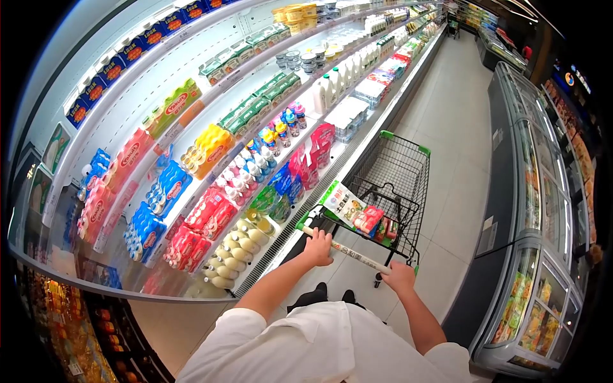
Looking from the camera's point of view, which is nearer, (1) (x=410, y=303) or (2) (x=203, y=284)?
(1) (x=410, y=303)

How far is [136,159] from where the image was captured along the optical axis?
442 mm

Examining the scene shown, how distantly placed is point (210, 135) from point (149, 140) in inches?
12.09

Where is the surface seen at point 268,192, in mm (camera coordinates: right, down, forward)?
(-260, -50, 1294)

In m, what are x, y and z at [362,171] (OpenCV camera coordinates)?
(0.445, -0.232, 1.562)

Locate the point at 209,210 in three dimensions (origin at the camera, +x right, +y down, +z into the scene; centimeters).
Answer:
(-51.6, 5.2, 94.2)

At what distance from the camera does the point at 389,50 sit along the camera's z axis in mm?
1664

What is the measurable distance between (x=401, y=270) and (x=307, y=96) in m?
1.121

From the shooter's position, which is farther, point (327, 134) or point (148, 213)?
point (327, 134)

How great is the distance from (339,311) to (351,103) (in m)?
1.565

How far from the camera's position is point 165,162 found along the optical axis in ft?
2.577

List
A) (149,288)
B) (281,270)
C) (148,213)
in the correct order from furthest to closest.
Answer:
(149,288)
(148,213)
(281,270)

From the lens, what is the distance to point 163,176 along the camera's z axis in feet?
2.282

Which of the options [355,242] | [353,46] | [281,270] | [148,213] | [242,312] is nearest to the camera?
[242,312]

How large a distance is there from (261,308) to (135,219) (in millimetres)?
720

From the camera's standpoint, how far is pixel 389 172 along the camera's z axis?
143.6cm

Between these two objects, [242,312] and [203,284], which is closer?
[242,312]

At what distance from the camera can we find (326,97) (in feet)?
3.905

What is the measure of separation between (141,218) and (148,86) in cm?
64.9

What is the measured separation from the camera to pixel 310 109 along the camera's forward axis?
1260 mm

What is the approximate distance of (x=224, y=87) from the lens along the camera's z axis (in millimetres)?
574

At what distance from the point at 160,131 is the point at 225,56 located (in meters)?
0.350

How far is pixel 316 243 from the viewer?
71.9 centimetres
